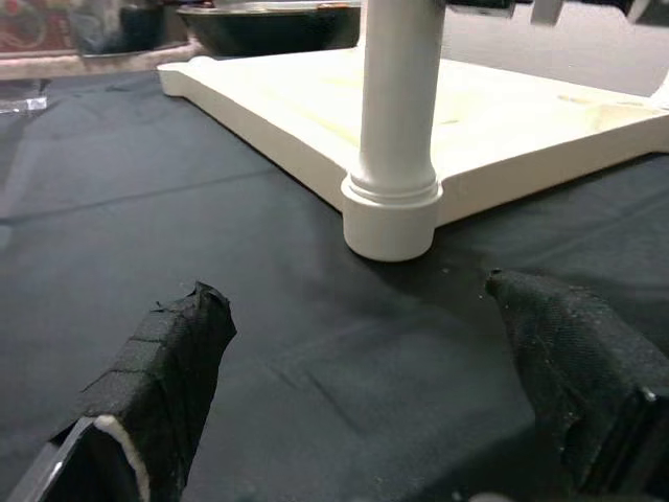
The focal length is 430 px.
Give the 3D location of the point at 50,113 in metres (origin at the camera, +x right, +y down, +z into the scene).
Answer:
(-0.329, -0.154, 0.479)

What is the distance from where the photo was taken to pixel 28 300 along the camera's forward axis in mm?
193

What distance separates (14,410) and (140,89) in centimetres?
55.0

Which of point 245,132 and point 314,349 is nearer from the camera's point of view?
point 314,349

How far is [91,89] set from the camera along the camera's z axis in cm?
59.0

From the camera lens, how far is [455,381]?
15.5 centimetres

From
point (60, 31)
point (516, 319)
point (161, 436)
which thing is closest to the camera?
point (161, 436)

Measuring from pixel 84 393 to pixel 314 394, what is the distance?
0.316 ft

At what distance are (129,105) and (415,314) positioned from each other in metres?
0.481

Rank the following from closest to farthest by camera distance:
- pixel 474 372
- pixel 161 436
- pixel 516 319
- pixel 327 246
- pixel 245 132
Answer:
1. pixel 161 436
2. pixel 516 319
3. pixel 474 372
4. pixel 327 246
5. pixel 245 132

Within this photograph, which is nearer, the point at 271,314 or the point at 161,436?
the point at 161,436

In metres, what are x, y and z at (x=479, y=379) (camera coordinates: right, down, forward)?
(0.052, 0.048, 0.155)

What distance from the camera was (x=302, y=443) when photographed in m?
0.133

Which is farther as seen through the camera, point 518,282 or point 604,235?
point 604,235

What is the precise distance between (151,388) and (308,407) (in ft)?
0.293

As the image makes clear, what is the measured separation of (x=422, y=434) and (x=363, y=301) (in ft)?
0.227

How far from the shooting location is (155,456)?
6.5 centimetres

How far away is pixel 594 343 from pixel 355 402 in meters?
0.094

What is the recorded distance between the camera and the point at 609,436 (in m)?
0.064

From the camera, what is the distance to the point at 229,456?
0.423 feet

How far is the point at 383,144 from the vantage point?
16.8 centimetres

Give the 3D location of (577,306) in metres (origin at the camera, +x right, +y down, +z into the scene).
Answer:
(0.042, 0.010, 0.073)

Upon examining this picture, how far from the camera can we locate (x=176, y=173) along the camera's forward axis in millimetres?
325
